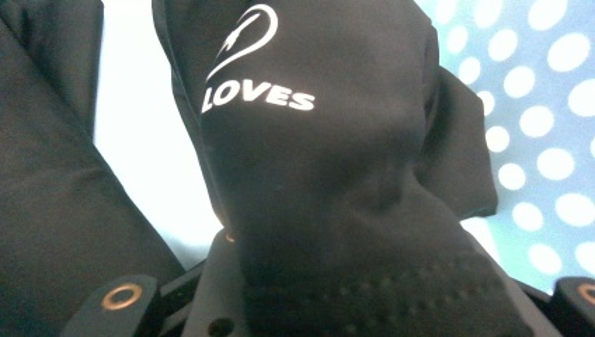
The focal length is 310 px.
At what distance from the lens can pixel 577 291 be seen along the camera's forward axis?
0.213ft

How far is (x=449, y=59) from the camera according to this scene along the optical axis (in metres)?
0.12

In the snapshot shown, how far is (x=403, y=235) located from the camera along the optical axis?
0.204 feet

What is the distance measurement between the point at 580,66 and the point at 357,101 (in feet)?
0.25

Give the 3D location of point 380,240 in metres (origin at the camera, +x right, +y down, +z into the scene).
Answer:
(0.017, 0.014, 0.061)

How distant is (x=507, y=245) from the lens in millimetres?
106

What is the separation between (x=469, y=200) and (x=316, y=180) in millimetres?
73

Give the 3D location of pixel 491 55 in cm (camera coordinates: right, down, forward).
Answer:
(7.2, -4.2, 11.2)

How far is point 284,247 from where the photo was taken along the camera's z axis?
2.37 inches

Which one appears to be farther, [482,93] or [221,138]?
[482,93]

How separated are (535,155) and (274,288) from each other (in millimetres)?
99

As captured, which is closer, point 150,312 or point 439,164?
point 150,312

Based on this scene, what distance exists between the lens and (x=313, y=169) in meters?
0.06

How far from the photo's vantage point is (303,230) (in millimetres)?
60

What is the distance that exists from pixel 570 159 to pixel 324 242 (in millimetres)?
87

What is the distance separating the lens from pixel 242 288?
0.06m

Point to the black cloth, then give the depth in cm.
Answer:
(337, 184), 6.3 cm

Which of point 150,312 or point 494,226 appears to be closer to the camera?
point 150,312
